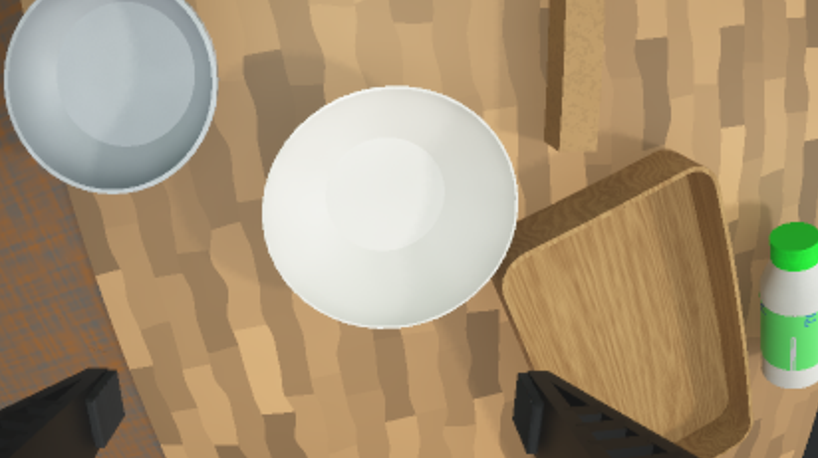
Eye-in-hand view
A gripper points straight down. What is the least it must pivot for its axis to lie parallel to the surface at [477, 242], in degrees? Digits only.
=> 45
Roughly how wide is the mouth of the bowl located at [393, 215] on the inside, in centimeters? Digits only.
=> 10
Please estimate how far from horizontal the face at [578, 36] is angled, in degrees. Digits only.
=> 0
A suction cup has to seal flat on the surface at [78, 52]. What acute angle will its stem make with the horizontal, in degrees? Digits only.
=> 90
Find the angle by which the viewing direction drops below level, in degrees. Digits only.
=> 66
